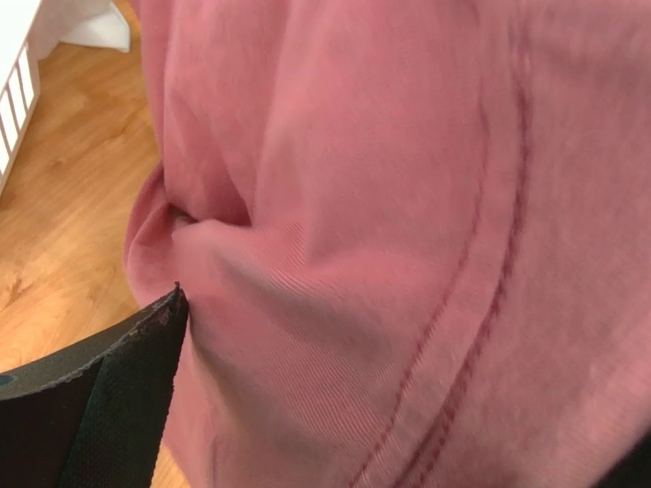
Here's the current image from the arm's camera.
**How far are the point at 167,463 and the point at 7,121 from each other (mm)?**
277 millimeters

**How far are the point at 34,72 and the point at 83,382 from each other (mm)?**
346 millimeters

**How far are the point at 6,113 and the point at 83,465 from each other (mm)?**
320 millimeters

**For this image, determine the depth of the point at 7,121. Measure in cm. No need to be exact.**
30 centimeters

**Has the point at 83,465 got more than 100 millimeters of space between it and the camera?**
no

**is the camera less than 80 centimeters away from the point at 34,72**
yes

